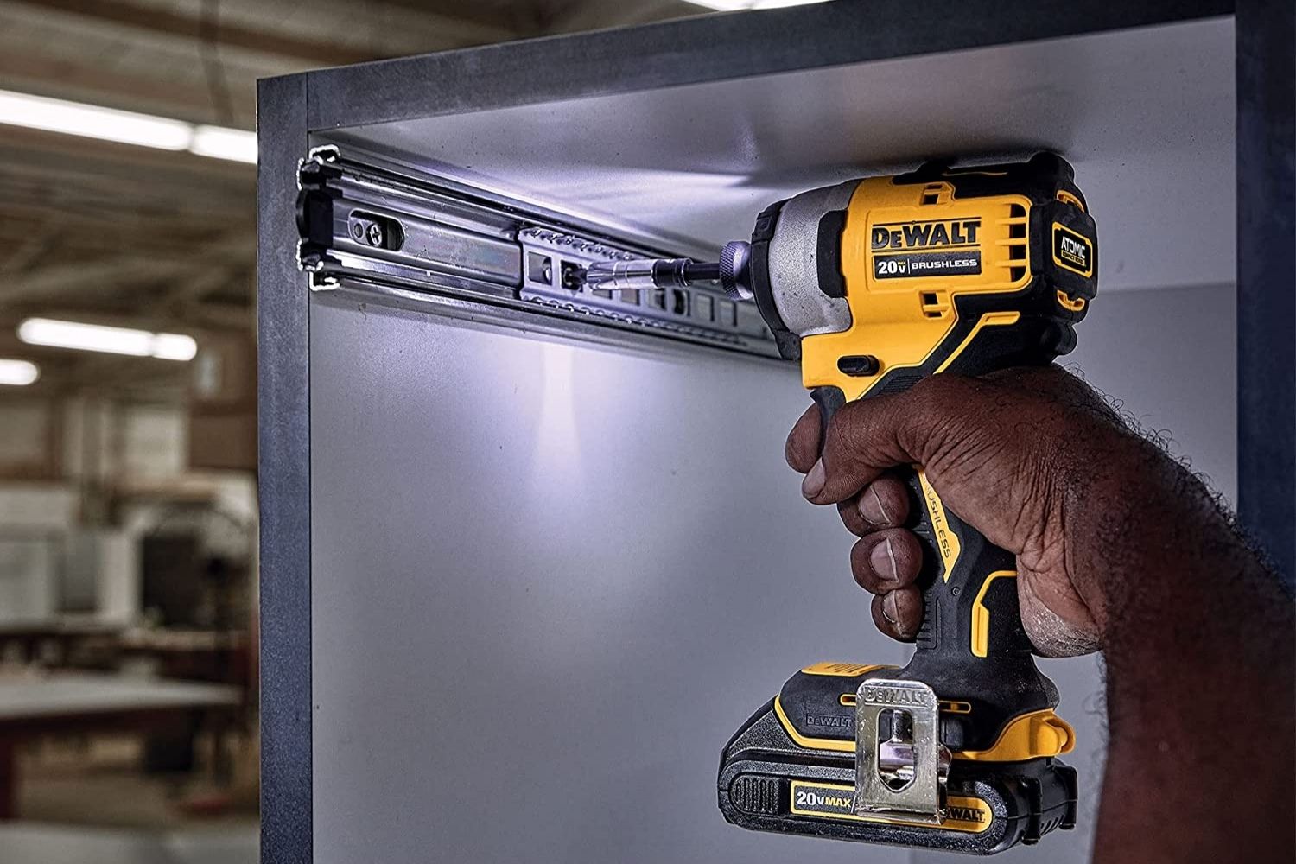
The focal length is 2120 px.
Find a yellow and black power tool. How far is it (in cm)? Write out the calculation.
Location: (971, 635)
Edge pixels: (914, 842), (919, 168)
Size in pixels = √((919 - 914)² + (842 - 168)²) = 674 px
Physical size ≈ 20.5 cm
Depth = focal length · physical size / size in pixels = 2120 · 20.5 / 674 = 64.5 cm
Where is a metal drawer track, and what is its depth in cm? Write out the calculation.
Location: (487, 254)
Edge pixels: (301, 200), (771, 336)
Size in pixels = √((771 - 301)² + (336 - 200)²) = 489 px
Physical size ≈ 15.3 cm
Depth = focal length · physical size / size in pixels = 2120 · 15.3 / 489 = 66.3 cm
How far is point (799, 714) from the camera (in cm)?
65.8
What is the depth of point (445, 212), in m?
0.654
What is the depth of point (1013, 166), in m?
0.633
